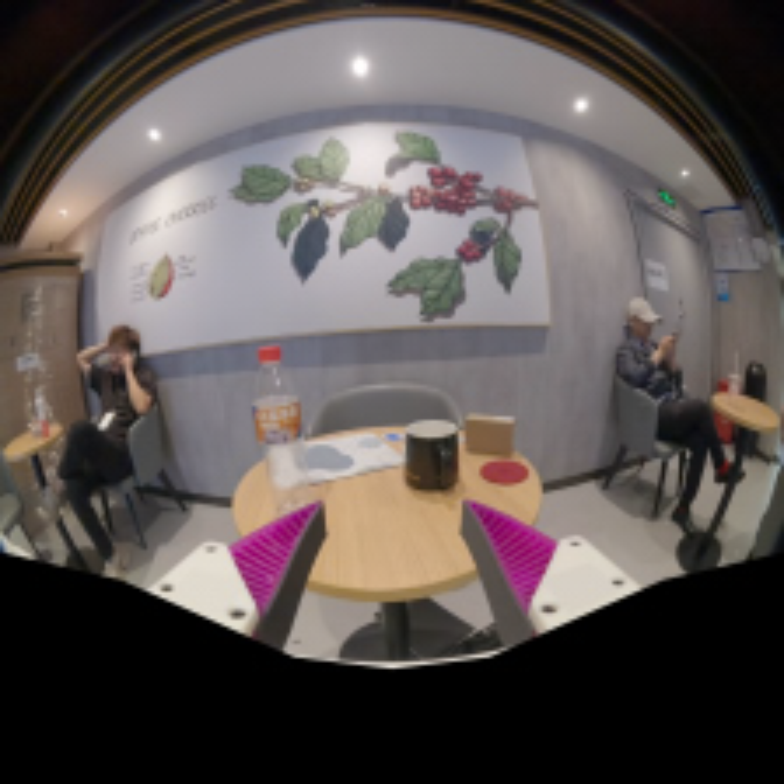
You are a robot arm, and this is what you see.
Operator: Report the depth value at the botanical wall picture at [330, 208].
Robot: ~1319 millimetres
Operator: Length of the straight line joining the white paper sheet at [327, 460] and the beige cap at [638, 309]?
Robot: ~1970 millimetres
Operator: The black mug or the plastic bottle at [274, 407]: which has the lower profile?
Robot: The black mug
